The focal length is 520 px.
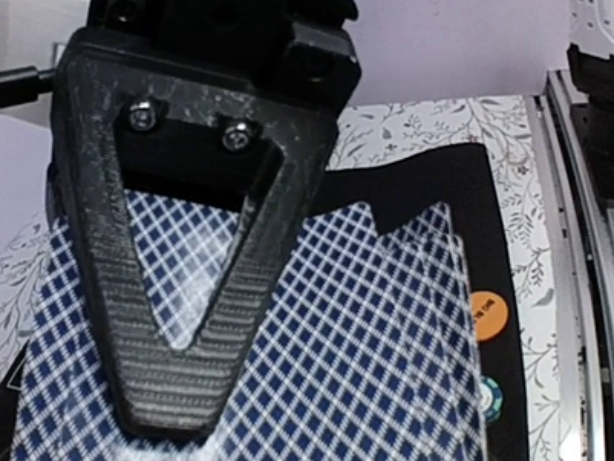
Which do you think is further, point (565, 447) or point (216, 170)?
point (565, 447)

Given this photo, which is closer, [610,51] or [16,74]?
[16,74]

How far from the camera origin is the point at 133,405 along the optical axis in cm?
7.6

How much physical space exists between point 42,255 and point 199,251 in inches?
25.06

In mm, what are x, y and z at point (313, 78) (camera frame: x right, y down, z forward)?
(2, -35, 117)

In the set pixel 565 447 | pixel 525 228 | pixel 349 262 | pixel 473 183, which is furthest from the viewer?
pixel 473 183

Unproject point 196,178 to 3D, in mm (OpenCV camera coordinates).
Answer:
(-25, -12, 115)

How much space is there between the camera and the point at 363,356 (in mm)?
90

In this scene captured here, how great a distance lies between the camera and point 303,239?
11.1 centimetres

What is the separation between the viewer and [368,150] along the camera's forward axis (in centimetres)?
65.4

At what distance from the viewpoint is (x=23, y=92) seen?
0.122 meters

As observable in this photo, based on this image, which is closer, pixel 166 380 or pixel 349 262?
pixel 166 380

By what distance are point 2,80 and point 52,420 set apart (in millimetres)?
92

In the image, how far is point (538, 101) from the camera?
68.7 cm

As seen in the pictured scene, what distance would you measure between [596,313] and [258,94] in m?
0.399

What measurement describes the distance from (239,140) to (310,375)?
5.2cm

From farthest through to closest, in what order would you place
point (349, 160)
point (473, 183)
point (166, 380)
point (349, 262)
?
point (349, 160) → point (473, 183) → point (349, 262) → point (166, 380)

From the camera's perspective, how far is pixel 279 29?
113 mm

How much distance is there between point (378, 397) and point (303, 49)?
0.242 feet

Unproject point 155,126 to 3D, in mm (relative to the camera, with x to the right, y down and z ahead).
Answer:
(-32, -22, 104)

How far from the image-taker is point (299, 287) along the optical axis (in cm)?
10.2

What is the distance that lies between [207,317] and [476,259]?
414 millimetres

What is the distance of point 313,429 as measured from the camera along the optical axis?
8.1 centimetres
